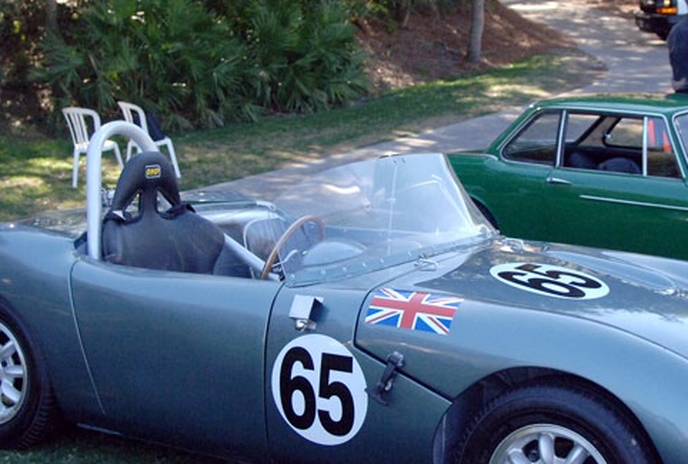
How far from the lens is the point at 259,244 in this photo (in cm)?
519

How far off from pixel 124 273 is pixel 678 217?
364 centimetres

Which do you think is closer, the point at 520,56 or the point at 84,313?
the point at 84,313

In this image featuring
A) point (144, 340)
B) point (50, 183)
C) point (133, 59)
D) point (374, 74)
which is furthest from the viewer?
point (374, 74)

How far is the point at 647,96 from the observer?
7919 mm

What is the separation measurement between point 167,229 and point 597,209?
3.17m

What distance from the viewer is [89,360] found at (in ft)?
16.2

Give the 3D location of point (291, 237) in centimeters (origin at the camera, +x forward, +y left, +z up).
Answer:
(488, 21, -2)

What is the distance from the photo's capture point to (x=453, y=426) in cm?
420

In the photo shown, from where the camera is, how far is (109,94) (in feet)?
50.8

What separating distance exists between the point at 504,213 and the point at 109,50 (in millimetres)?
8967

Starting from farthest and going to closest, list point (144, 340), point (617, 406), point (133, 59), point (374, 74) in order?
point (374, 74)
point (133, 59)
point (144, 340)
point (617, 406)

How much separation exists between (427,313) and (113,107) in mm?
11970

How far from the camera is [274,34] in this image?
676 inches

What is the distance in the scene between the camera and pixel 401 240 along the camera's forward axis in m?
4.90

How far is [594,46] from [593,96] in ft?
56.8

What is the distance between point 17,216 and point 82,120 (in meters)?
2.06

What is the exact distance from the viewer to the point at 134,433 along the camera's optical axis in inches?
194

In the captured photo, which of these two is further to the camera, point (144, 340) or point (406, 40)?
point (406, 40)

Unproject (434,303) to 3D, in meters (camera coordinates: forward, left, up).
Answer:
(4.29, -0.32, -0.25)

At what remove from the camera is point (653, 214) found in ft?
23.8

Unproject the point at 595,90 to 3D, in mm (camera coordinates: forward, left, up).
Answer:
(17974, -3783, 2124)

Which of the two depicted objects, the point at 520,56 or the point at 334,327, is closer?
the point at 334,327
